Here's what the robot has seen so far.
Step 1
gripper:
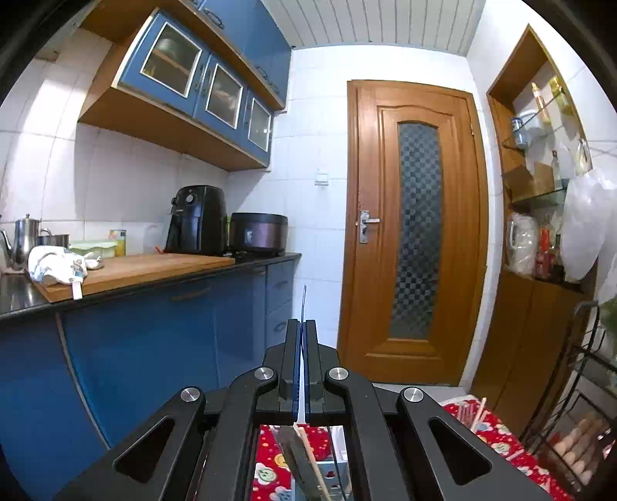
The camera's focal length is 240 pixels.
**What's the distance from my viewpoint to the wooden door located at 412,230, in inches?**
47.9

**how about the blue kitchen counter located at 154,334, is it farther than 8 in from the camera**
yes

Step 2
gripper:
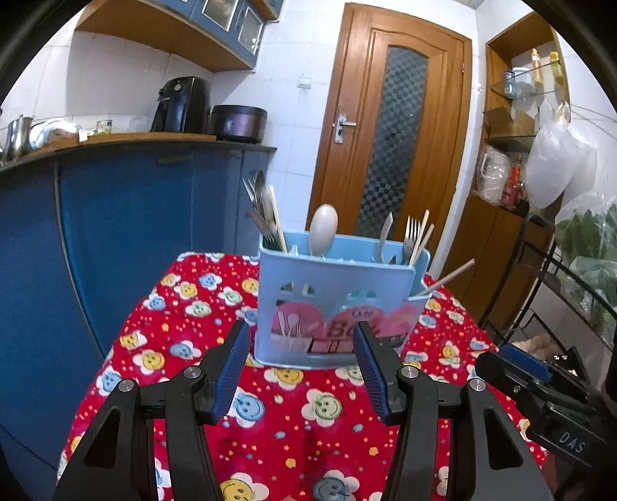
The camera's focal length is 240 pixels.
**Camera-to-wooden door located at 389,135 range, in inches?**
46.0

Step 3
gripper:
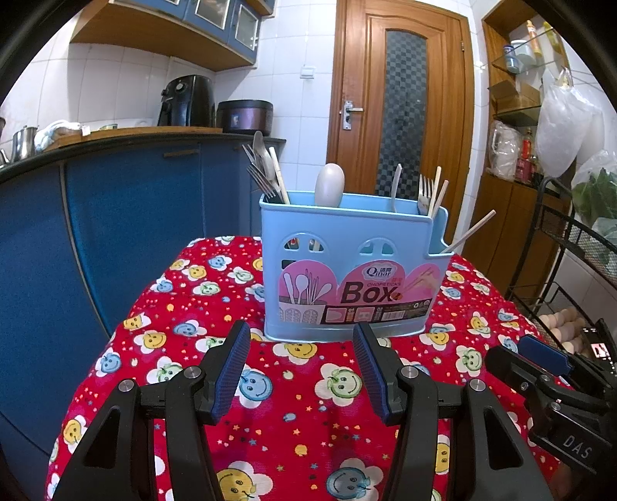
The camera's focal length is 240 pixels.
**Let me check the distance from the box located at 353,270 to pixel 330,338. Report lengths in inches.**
3.2

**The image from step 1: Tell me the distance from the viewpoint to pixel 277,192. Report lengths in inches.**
55.9

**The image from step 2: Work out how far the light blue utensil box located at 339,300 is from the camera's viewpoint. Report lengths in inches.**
8.5

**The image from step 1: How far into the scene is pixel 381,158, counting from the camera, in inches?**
47.6

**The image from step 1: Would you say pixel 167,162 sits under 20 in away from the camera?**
no

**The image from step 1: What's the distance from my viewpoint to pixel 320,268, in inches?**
55.0

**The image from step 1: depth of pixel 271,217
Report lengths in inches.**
45.2

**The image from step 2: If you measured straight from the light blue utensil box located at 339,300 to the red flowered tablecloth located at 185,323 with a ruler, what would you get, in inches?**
8.2

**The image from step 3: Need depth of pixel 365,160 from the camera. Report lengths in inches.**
48.9

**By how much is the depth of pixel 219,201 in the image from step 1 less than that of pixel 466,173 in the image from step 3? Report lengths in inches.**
7.6

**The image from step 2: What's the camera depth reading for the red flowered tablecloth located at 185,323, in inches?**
11.2

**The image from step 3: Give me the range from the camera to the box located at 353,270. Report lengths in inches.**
7.7

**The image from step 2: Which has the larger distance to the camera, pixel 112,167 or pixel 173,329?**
pixel 112,167

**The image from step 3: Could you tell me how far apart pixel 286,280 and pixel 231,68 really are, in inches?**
64.4

